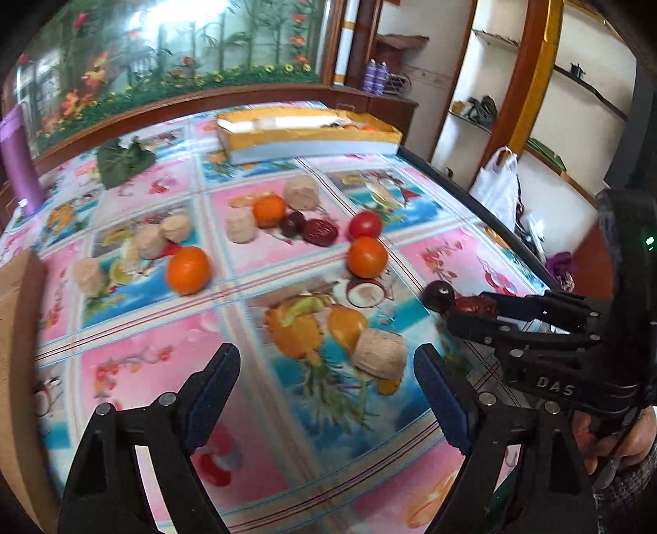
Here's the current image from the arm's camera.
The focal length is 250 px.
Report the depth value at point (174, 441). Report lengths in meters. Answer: Maybe 0.048 m.
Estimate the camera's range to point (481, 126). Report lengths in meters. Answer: Somewhere near 0.897 m.
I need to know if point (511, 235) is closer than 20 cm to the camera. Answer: Nope
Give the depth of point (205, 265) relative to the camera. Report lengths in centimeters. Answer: That's 16.1 cm.
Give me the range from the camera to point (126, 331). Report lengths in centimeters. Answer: It's roughly 13.7 cm from the lens.
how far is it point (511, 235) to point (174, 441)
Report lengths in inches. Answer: Estimated: 15.5 in.
